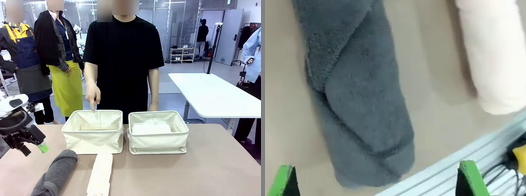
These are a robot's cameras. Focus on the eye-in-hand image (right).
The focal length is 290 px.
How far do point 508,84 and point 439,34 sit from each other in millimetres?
99

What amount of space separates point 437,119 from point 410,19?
0.129 m

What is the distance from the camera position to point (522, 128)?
67.3 cm

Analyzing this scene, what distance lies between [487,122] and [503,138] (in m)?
0.283

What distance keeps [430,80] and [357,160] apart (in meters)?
0.143

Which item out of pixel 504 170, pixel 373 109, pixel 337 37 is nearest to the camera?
pixel 337 37

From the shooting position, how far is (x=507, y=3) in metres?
0.284

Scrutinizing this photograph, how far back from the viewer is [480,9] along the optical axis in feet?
0.943

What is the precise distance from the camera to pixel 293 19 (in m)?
0.256

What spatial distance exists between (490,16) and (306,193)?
28.4 cm

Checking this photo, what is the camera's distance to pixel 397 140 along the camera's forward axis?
0.835 ft

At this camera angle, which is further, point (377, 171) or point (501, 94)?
point (501, 94)

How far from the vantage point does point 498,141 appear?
2.103 ft

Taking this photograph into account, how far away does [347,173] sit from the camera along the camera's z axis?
0.831 ft

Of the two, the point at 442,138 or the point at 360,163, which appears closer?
the point at 360,163

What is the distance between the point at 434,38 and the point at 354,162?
172mm

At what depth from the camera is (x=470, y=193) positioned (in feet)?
0.380

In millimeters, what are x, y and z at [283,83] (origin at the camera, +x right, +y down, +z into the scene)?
(-110, -14, 267)

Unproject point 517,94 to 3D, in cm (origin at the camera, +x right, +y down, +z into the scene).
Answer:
(14.3, -0.4, 31.5)

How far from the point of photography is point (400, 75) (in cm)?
32.1

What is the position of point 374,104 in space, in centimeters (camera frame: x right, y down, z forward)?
(-1.7, 0.5, 23.3)

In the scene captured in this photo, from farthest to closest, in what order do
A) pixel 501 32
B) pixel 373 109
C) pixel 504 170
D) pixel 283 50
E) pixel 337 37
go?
1. pixel 504 170
2. pixel 501 32
3. pixel 283 50
4. pixel 373 109
5. pixel 337 37

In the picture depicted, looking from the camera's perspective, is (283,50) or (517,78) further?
(517,78)
